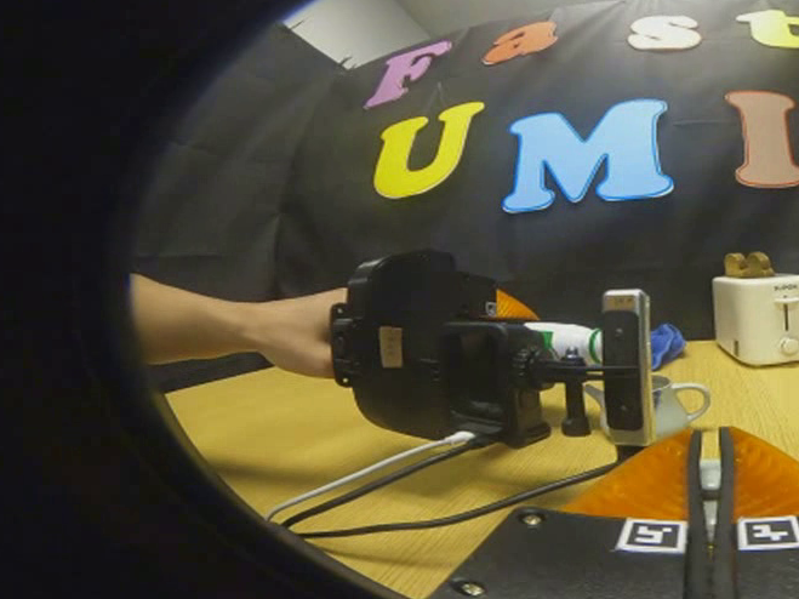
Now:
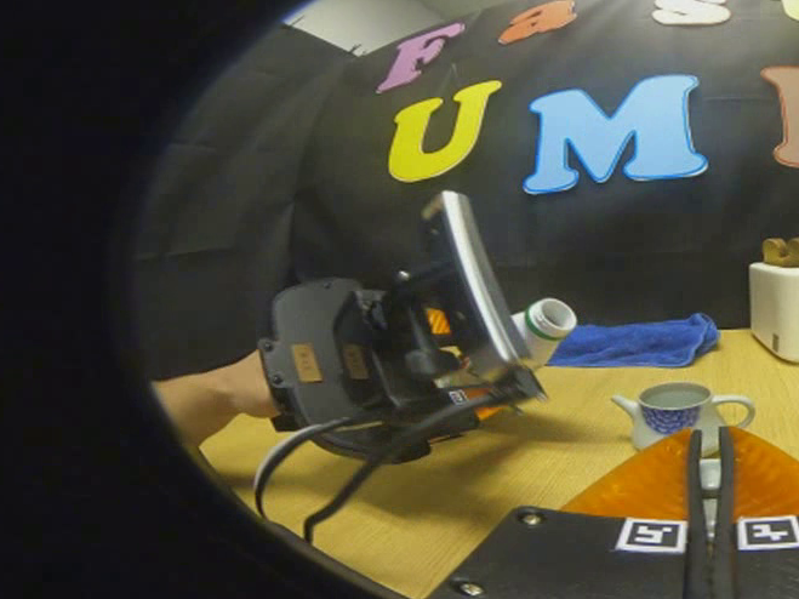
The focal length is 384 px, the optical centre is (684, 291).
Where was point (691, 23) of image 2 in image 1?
[664, 48]
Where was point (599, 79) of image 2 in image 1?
[576, 102]
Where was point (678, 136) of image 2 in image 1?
[647, 158]
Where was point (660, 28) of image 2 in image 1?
[634, 53]
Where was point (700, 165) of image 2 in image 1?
[666, 186]
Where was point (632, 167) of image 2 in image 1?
[604, 188]
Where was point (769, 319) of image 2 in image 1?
[730, 327]
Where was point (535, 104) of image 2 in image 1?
[515, 126]
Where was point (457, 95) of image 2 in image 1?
[442, 114]
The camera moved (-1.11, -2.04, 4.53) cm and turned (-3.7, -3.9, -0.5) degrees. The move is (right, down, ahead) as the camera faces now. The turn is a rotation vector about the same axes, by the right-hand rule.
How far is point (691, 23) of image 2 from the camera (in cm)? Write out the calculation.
Match in image 1: (664, 48)
Lens distortion: too large to triangulate
Depth by eye ~ 67.0 cm
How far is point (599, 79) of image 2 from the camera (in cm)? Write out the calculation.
Match in image 1: (576, 102)
Lens distortion: too large to triangulate
Depth by eye ~ 68.6 cm
